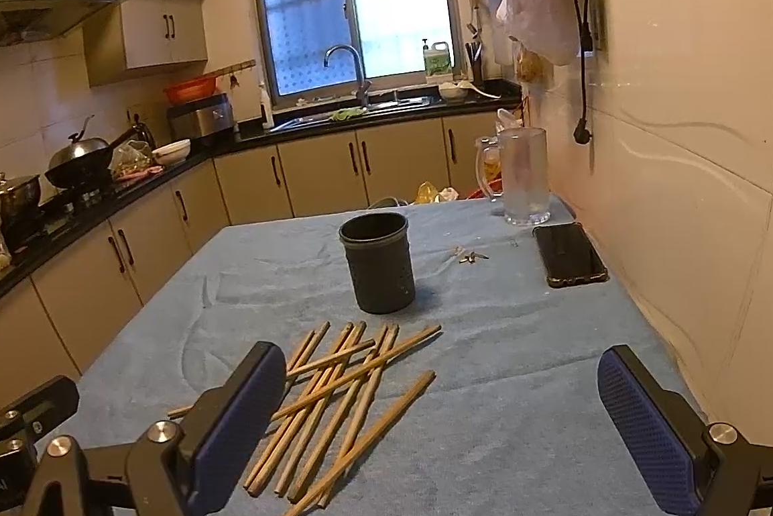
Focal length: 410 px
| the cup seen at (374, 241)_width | 71 millimetres |
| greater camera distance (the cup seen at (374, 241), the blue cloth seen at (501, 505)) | The cup |
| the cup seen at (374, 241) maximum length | 125 millimetres |
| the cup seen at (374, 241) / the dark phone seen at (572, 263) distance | 259 millimetres |
